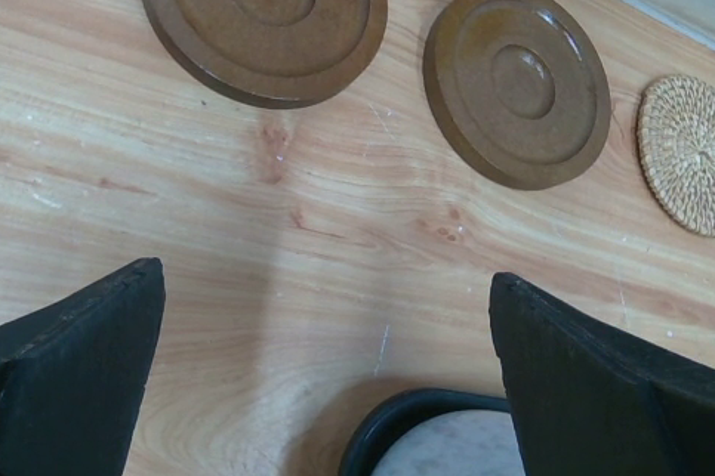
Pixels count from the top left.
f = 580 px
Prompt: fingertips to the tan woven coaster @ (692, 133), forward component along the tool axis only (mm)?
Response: 175 mm

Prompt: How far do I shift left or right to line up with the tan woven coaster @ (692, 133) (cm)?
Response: 21.2 cm to the right

